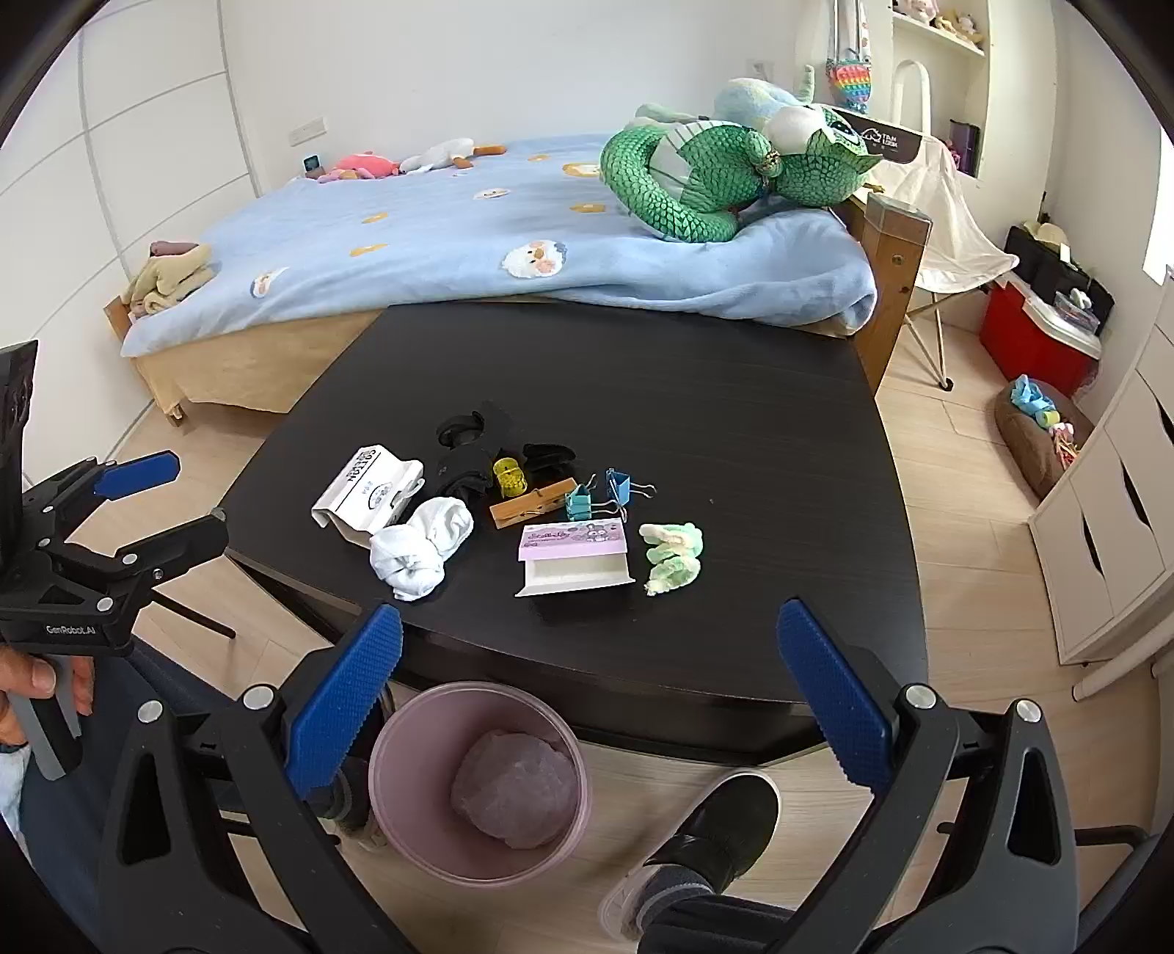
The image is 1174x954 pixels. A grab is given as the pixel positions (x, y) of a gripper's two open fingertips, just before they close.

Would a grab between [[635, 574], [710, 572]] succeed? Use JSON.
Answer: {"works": true}

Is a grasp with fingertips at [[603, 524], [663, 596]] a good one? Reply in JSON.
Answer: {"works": false, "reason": "blocked"}

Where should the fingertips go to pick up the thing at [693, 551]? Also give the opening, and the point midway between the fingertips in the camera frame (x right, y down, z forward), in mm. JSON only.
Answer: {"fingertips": [[658, 520], [693, 615]], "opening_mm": 69, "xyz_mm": [53, 53, 262]}

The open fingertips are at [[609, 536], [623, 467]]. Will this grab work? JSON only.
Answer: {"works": true}

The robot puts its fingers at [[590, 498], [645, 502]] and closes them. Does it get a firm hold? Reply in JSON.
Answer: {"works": false, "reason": "blocked"}

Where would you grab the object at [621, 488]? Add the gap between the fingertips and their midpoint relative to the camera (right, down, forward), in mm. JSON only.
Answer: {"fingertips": [[597, 494], [639, 496]], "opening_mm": 29, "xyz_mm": [21, 13, 303]}

